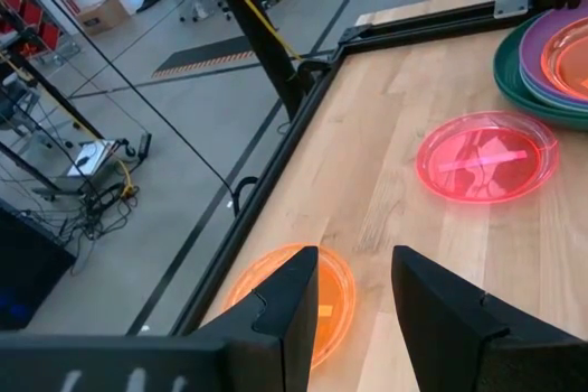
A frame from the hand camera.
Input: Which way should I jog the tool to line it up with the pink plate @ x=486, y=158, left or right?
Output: right
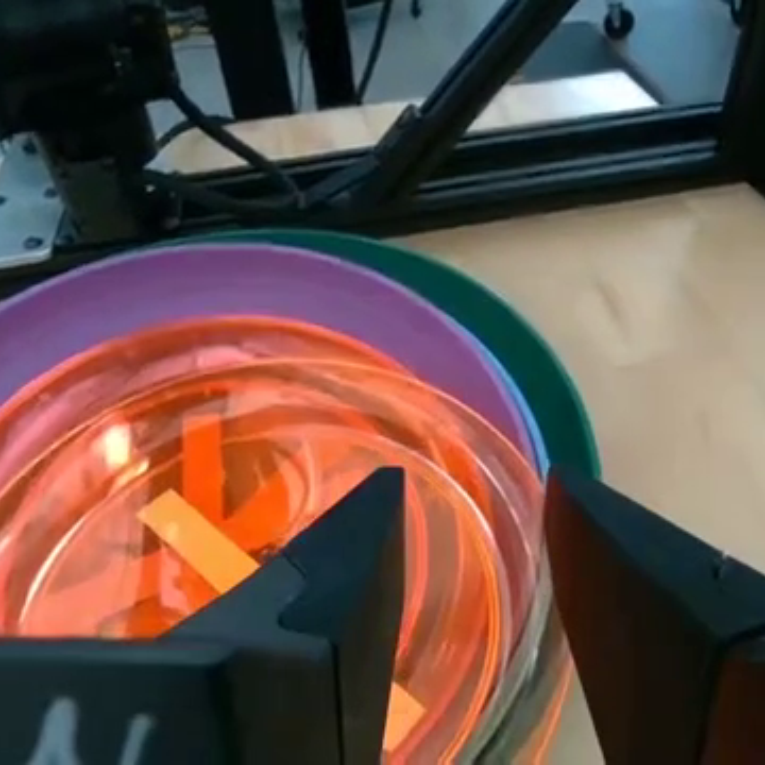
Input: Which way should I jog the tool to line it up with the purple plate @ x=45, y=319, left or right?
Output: left
